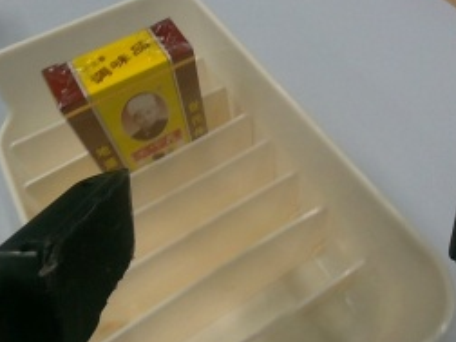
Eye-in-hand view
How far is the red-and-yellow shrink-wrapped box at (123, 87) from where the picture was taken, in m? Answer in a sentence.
The red-and-yellow shrink-wrapped box at (123, 87) is at a depth of 0.16m.

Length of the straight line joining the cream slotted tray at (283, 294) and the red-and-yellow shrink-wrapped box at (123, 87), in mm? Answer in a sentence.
The segment joining the cream slotted tray at (283, 294) and the red-and-yellow shrink-wrapped box at (123, 87) has a length of 148mm.

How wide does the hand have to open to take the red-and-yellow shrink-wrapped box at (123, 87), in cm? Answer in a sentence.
A gripper closing on the red-and-yellow shrink-wrapped box at (123, 87) needs an opening of about 6cm.

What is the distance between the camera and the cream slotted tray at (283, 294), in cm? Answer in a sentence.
The cream slotted tray at (283, 294) lies at roughly 23cm from the camera.

